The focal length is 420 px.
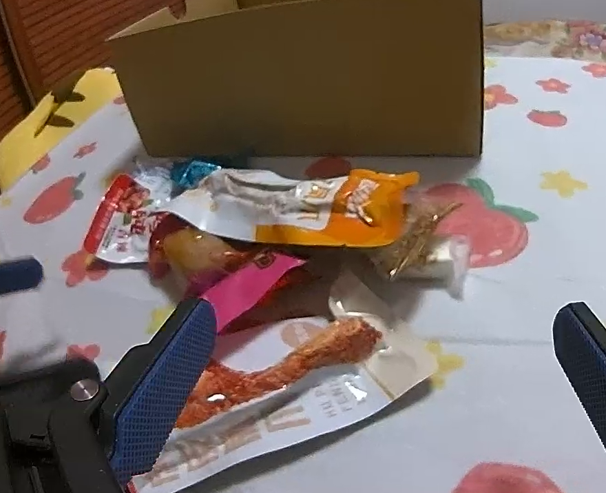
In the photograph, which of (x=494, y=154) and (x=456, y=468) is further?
(x=494, y=154)

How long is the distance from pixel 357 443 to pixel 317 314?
0.210 ft

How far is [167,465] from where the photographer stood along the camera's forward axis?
0.16 m

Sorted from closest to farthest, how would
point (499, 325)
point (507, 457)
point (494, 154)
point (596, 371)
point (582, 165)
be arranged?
point (596, 371) → point (507, 457) → point (499, 325) → point (582, 165) → point (494, 154)

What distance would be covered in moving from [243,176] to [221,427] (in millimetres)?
139

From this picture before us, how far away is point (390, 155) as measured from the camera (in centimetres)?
30.5

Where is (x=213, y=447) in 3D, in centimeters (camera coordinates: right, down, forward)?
(-4.1, 8.6, 16.5)

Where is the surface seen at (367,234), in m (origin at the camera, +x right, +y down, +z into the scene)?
(0.029, -0.005, 0.188)

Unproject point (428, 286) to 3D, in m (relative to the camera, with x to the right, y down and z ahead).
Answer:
(0.064, 0.022, 0.213)

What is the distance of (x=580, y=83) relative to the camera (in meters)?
0.33

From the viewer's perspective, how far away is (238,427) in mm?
168

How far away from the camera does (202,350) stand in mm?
107

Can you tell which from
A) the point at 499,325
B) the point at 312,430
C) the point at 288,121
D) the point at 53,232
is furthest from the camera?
the point at 53,232

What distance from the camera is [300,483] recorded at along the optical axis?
0.16 meters

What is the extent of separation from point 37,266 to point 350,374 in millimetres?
173

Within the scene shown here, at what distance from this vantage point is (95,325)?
9.63 inches

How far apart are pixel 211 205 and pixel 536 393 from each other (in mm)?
195

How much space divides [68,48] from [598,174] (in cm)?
108.5

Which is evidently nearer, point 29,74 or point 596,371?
point 596,371

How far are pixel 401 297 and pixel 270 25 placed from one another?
0.626 feet

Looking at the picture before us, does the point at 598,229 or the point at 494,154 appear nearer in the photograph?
the point at 598,229

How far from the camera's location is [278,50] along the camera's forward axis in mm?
266

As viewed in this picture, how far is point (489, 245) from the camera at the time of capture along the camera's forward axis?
221 mm
